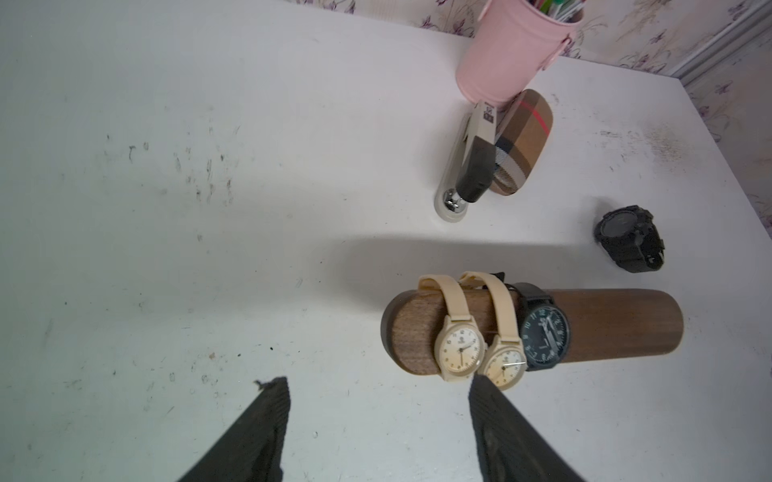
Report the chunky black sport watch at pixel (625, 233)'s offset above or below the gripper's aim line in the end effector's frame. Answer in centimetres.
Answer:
You'd move 4.8cm down.
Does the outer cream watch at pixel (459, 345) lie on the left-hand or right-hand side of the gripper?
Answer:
Right, as far as I can tell.
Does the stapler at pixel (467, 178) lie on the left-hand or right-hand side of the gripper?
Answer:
Right, as far as I can tell.
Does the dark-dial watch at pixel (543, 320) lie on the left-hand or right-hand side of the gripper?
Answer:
Right, as far as I can tell.
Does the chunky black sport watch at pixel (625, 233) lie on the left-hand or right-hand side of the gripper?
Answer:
Right, as far as I can tell.
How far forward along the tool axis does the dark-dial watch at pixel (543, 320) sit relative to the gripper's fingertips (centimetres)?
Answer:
About 7.6cm.
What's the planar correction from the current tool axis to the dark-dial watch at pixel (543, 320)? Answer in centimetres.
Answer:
Move 10.8cm right and 4.0cm down.
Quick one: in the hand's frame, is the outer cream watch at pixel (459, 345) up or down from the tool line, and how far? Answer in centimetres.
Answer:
You'd move 4.1cm down.
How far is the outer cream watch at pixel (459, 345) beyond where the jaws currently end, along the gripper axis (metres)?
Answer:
Roughly 0.057m ahead of the tips.
